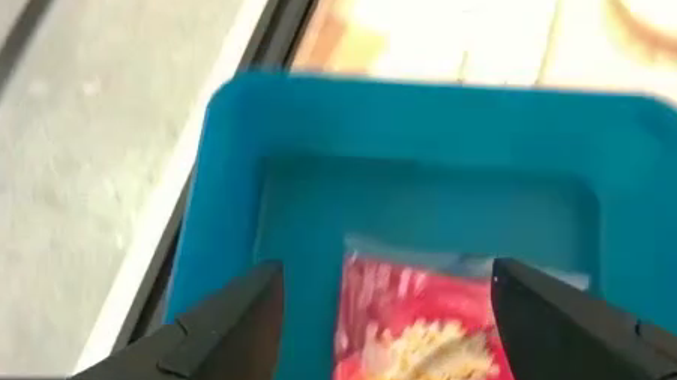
[request] In the end effector's frame, what's the up/down move from the current aim to the packet at <440, 353>?
[reply] The vertical component of the packet at <440, 353>'s offset from the gripper axis, in the wrist image, is 7.8 centimetres down.
[request] In which direction and by how much should the end effector translate sideways to align with the packet at <440, 353>?
[reply] In the left-right direction, the packet at <440, 353> is displaced from the claw by 2.9 centimetres to the right.
[request] From this vantage point, how far off is the packet at <440, 353>?
[reply] The camera is separated from the packet at <440, 353> by 20.3 centimetres.
